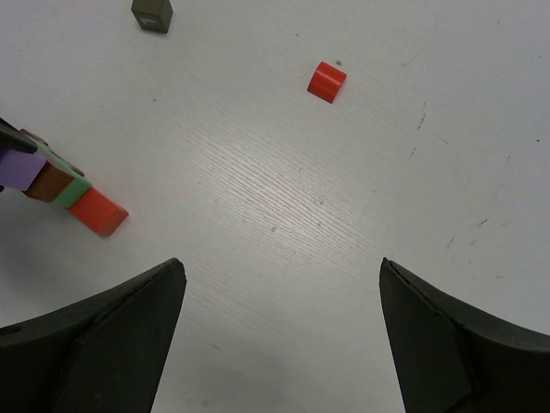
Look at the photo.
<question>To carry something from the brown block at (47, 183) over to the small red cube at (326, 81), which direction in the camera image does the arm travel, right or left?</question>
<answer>right</answer>
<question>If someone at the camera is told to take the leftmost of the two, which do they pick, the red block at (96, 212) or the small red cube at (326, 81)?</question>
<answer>the red block</answer>
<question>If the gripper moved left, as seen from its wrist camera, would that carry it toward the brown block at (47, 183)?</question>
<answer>yes</answer>
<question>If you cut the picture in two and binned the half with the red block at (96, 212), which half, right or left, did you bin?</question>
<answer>left</answer>
